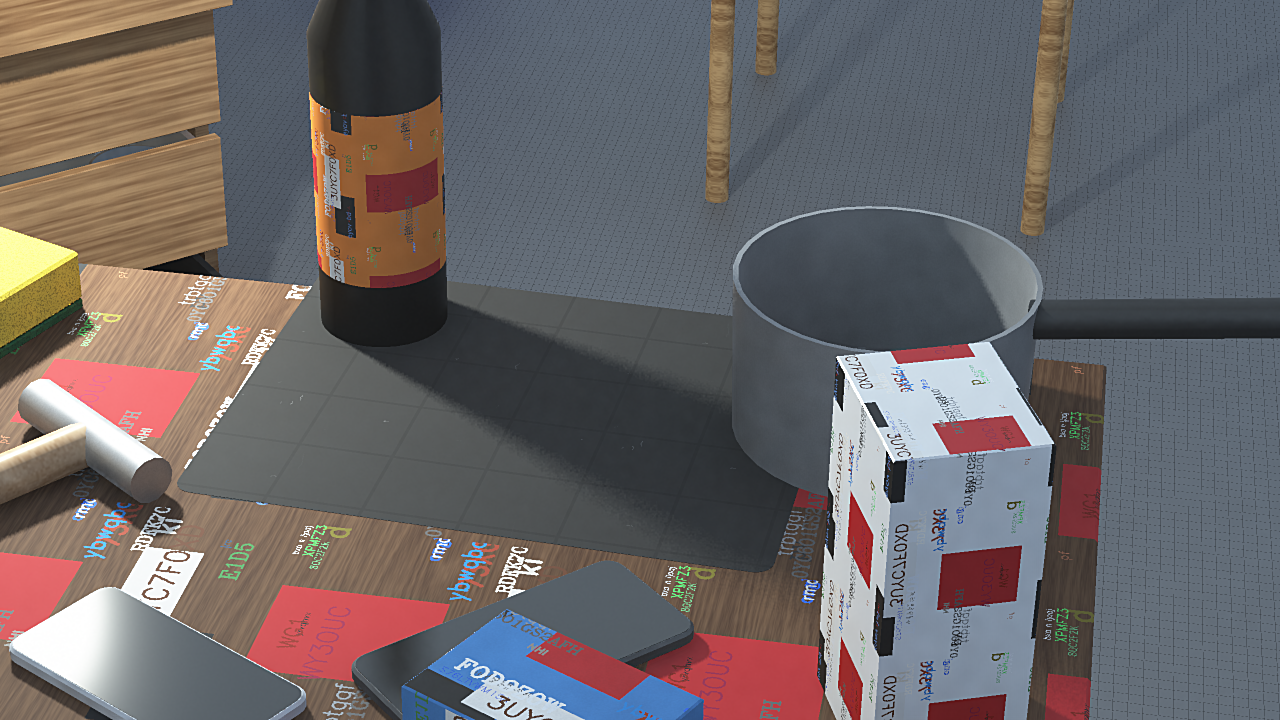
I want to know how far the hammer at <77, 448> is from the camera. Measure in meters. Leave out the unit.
1.45
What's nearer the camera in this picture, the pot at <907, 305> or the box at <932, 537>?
box
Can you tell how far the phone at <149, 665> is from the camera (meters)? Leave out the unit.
1.31
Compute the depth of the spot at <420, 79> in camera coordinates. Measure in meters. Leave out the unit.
1.52
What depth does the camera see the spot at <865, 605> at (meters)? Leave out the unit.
1.22
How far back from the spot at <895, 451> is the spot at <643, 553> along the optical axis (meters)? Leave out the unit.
0.25
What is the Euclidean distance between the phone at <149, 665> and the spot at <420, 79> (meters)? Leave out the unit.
0.39
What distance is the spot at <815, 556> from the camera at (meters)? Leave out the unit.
1.41
